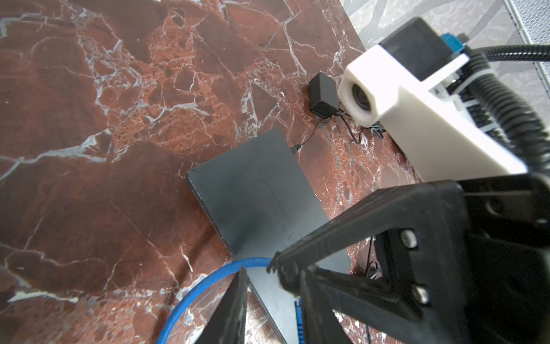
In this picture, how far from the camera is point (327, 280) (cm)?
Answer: approx. 10.5 cm
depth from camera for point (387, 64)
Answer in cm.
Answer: approx. 9.9 cm
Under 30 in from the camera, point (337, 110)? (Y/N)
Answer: Y
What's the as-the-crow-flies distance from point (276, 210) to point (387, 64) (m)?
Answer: approx. 0.126 m
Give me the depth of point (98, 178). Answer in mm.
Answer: approx. 131 mm
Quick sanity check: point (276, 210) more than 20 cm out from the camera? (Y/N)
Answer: N
